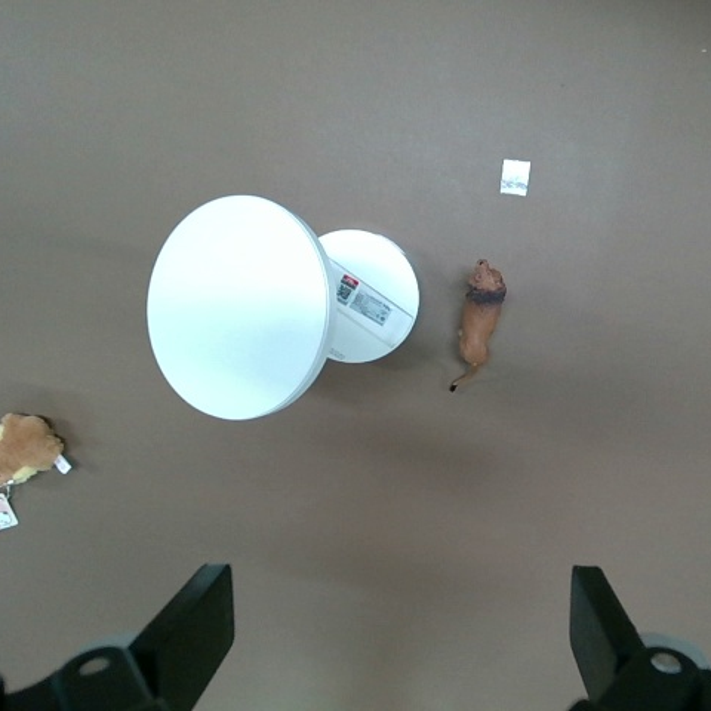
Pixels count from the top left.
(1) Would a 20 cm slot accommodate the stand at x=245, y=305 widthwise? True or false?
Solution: true
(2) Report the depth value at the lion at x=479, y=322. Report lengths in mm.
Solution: 486 mm
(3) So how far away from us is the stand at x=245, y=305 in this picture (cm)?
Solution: 28.9 cm
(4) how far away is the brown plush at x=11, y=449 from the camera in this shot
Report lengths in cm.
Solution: 53.6 cm
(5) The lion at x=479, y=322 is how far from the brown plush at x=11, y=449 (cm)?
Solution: 45.5 cm
